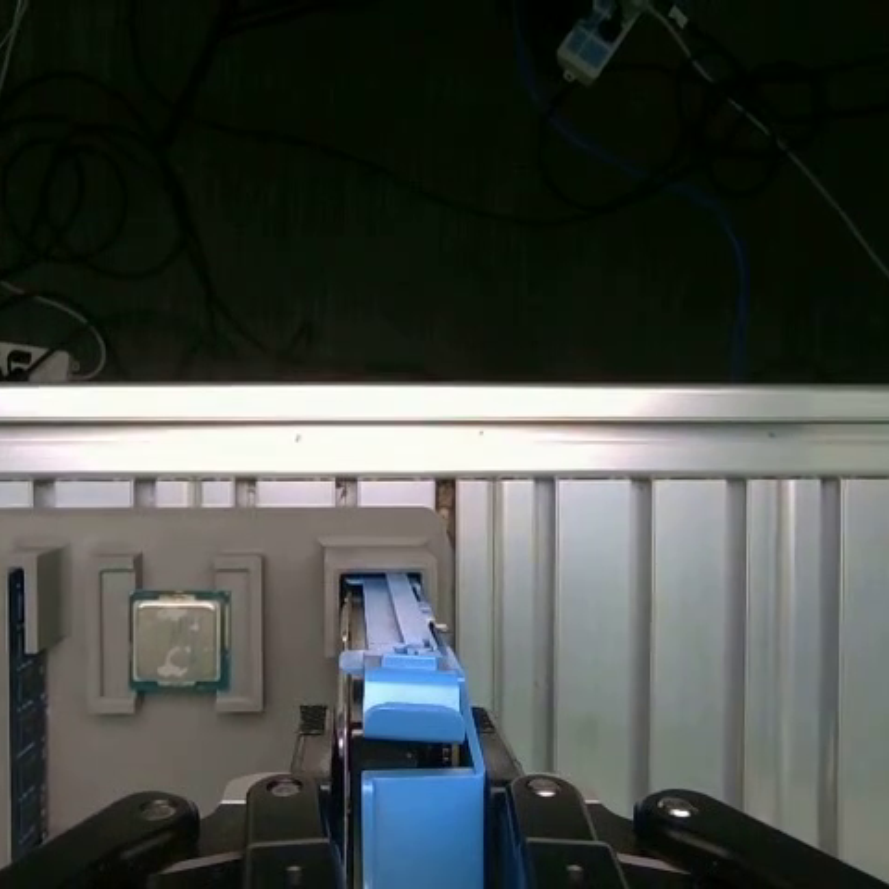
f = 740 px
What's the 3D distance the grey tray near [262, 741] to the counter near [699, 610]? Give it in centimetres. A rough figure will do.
Going straight from the grey tray near [262, 741] to the counter near [699, 610] covers 18 cm.

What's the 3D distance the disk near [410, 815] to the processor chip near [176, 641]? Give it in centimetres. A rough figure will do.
Going straight from the disk near [410, 815] to the processor chip near [176, 641] covers 17 cm.

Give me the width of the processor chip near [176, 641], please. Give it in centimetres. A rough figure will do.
The processor chip near [176, 641] is approximately 4 cm in width.

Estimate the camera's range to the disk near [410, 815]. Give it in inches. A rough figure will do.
From the lens, the disk near [410, 815] is about 5 in away.

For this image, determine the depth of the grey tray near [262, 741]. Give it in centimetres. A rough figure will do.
The grey tray near [262, 741] appears at a camera distance of 29 cm.

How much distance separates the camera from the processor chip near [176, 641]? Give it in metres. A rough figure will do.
Relative to the camera, the processor chip near [176, 641] sits at a depth of 0.27 m.

